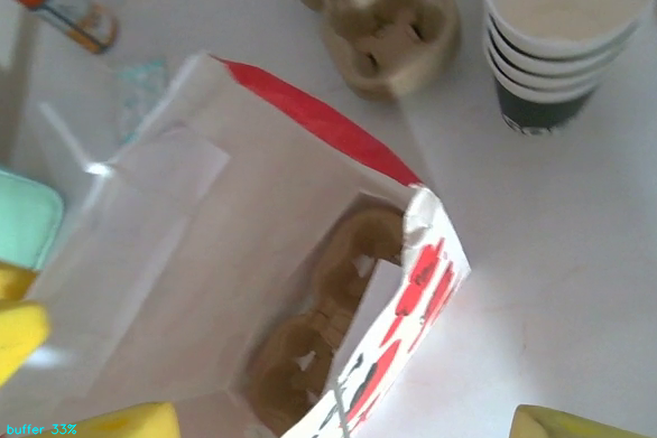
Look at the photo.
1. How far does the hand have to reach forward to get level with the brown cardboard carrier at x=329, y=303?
Approx. 26.2 centimetres
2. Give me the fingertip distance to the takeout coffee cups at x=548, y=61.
Approx. 24.4 centimetres
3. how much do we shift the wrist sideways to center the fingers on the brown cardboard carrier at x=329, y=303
Left: 1.1 centimetres
